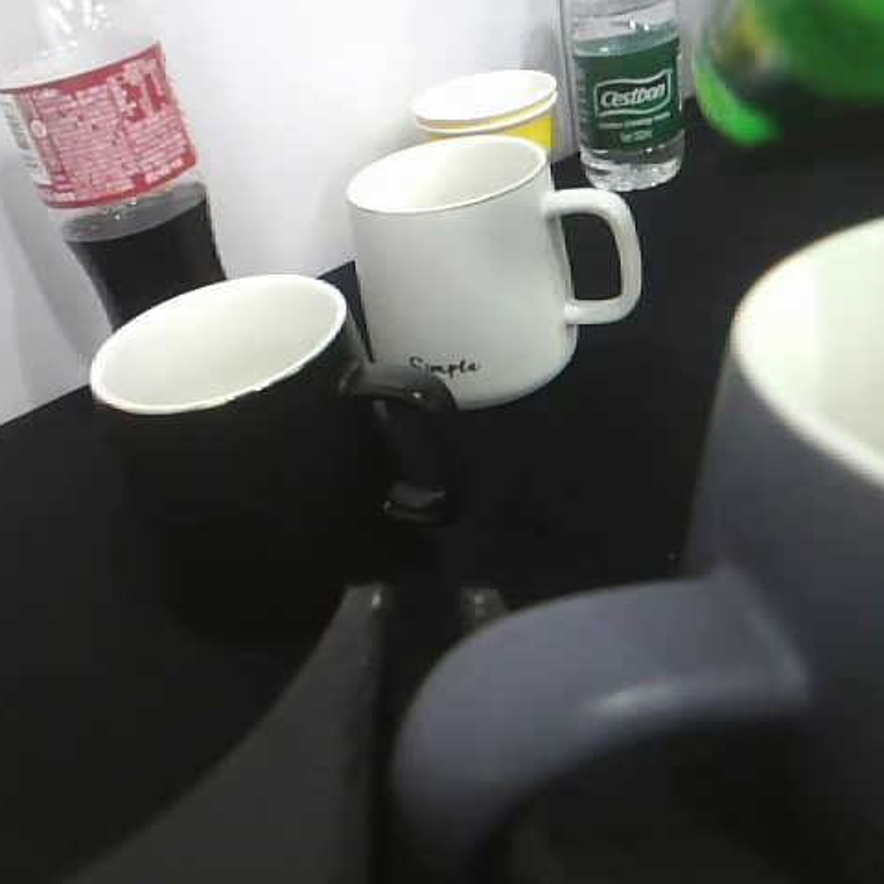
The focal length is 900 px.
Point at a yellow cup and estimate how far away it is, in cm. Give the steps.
Location: (485, 102)
Opposite edges: (417, 97), (556, 112)
Size in pixels = √((556 - 417)² + (112 - 97)²) = 140 px
Actual size ≈ 7.3 cm
Distance = focal length × actual size / size in pixels = 900 × 7.3 / 140 = 46.9 cm
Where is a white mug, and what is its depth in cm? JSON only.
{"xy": [466, 277], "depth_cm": 33.9}
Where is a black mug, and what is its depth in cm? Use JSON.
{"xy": [238, 444], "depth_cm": 25.3}
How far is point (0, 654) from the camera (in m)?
0.295
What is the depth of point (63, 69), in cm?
31.7
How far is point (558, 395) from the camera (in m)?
0.355
